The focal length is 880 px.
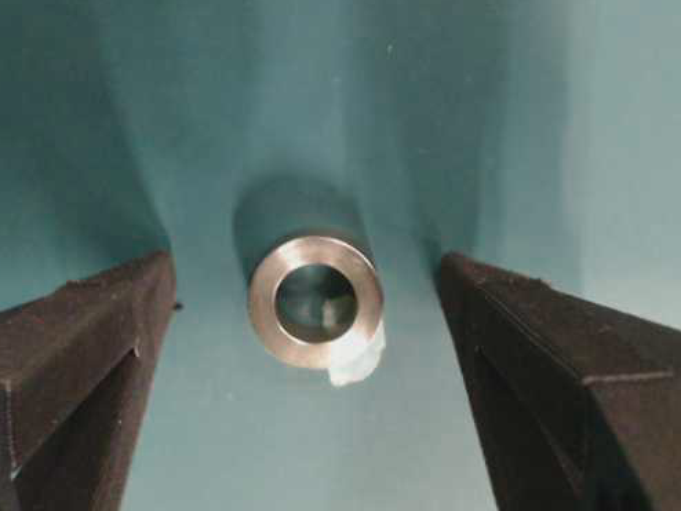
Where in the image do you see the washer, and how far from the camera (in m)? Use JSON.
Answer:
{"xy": [316, 300], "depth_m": 0.175}

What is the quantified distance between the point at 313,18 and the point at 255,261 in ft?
0.156

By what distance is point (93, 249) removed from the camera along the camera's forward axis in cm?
16.9

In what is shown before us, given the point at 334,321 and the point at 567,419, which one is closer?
the point at 567,419

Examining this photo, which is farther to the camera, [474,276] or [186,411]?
[186,411]

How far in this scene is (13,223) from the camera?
16.8 centimetres

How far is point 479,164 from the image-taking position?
16.7 centimetres

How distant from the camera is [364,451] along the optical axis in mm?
182

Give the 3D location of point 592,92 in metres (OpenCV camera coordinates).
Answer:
(0.047, -0.031, 0.165)

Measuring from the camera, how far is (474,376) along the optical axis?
0.154 metres

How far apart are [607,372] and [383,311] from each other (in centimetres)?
7.7

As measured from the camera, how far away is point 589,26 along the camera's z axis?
0.162 m

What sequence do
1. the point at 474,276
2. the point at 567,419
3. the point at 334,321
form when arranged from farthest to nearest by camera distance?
1. the point at 334,321
2. the point at 474,276
3. the point at 567,419

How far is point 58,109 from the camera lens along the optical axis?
163mm

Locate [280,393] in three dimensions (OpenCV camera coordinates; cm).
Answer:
(-1.2, 2.8, 17.9)

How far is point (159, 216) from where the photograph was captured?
0.168 meters

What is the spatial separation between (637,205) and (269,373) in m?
0.080

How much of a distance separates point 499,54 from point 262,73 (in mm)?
44
